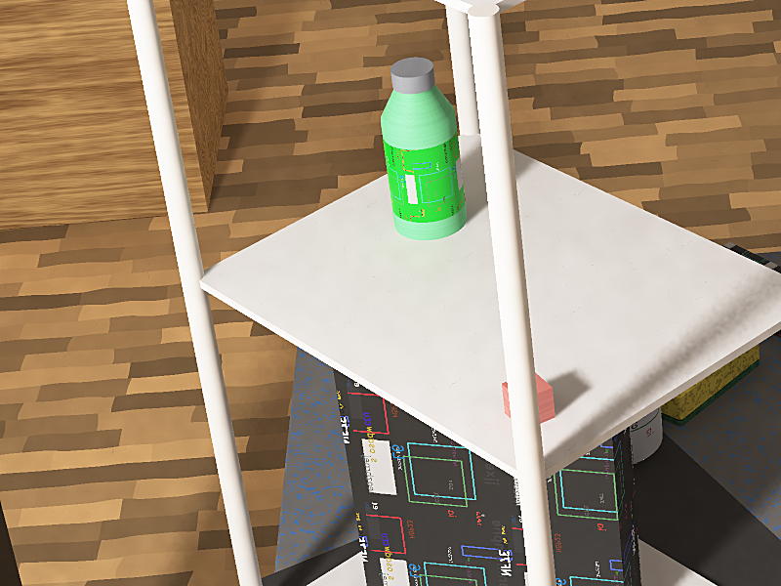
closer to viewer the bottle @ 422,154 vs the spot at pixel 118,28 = bottle @ 422,154
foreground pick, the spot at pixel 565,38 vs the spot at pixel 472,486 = spot at pixel 472,486
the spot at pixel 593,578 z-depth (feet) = 6
